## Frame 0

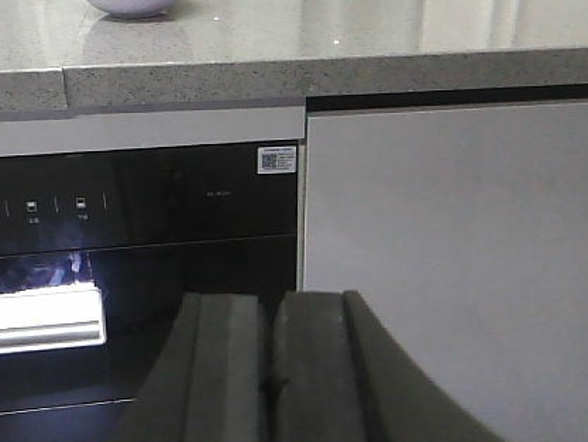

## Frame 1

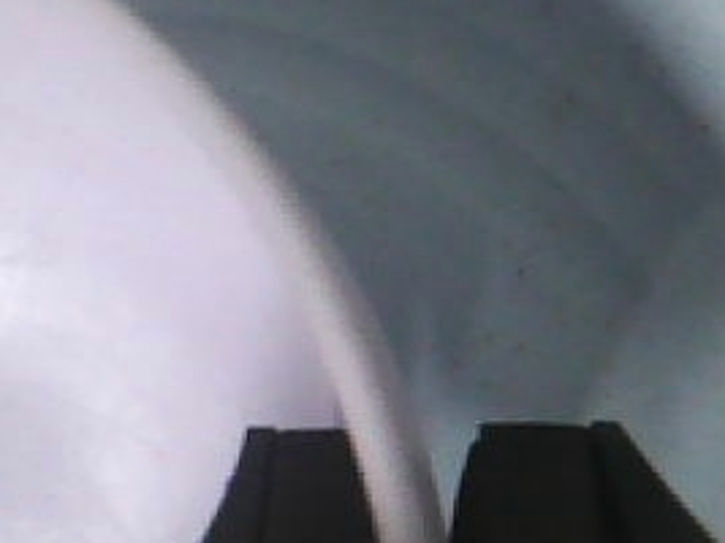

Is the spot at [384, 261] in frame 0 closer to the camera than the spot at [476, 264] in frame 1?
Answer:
no
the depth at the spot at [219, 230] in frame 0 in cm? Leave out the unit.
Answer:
73.6
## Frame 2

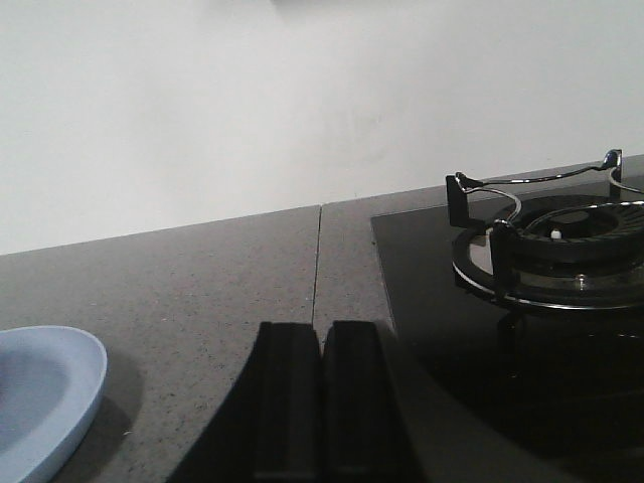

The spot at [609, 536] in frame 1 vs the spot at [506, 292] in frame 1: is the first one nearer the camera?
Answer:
yes
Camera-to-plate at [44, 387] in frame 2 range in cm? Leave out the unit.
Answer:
34.1
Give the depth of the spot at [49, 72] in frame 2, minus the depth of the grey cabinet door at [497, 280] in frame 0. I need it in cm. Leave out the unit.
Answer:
-19.1
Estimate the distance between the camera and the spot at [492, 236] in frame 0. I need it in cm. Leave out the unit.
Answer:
79.2
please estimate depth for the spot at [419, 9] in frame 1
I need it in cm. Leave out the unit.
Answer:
15.2
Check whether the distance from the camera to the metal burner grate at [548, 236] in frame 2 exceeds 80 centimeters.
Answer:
no
